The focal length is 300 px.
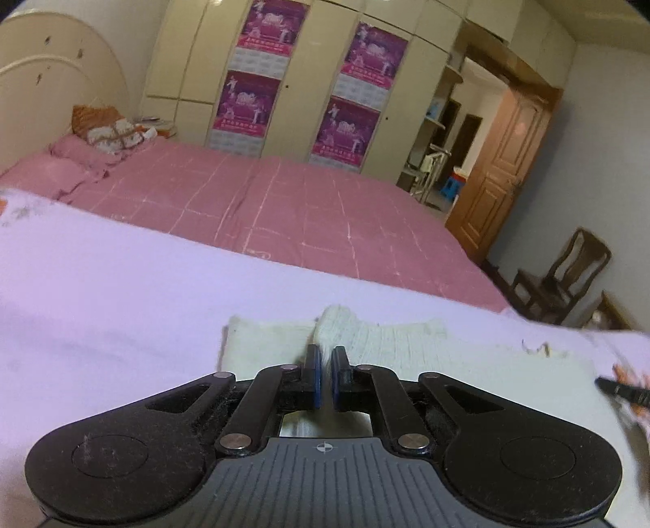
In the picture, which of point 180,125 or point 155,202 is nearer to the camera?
point 155,202

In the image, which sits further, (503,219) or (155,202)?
(503,219)

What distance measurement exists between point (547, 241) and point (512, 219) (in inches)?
19.96

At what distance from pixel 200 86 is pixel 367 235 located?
1.715m

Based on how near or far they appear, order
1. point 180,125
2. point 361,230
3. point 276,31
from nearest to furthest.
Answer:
point 361,230
point 276,31
point 180,125

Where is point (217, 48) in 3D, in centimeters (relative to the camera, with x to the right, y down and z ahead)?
(-73.3, -157.0, 154.9)

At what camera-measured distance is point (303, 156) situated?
2.119 m

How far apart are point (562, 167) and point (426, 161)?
7.150 ft

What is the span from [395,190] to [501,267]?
1607 millimetres

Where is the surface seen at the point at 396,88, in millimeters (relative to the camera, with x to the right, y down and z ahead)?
(528, -1381, 1877)

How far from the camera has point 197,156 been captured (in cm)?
132.8

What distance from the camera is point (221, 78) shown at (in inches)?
66.72

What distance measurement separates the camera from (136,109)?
1.612 m

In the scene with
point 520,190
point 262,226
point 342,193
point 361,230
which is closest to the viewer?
point 262,226

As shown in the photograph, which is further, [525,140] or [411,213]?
[525,140]

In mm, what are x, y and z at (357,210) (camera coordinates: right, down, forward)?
(129, -265, 1175)

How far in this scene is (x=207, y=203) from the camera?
92.9 centimetres

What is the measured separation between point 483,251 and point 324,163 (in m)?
1.682

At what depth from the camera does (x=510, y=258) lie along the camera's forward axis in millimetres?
2498

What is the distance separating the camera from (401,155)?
2.208m

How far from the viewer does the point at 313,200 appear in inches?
43.95

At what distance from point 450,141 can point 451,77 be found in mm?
4129

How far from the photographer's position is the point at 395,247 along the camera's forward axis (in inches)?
39.16
